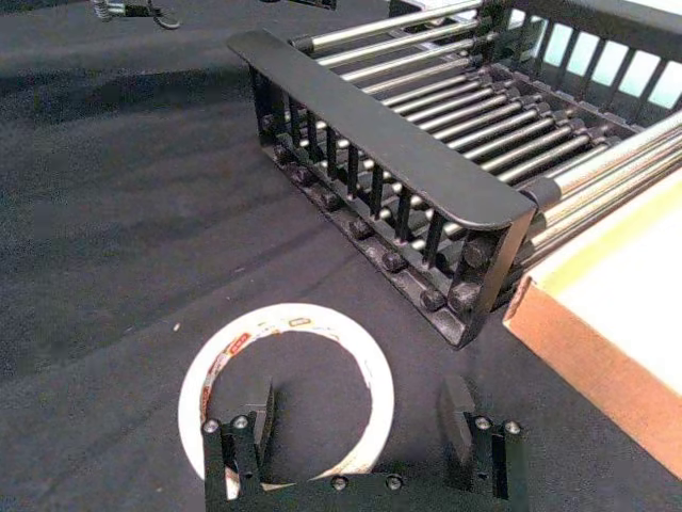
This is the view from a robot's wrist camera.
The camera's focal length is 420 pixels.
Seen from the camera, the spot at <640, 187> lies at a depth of 23.1 centimetres.
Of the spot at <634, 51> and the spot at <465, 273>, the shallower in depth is the spot at <465, 273>.
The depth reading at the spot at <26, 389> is 19.3 centimetres.
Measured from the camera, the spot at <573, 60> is 42.3 centimetres away.
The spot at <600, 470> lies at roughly 16.8 centimetres from the camera.
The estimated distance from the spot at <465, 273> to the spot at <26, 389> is 20.9 centimetres.
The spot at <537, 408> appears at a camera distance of 18.6 centimetres.
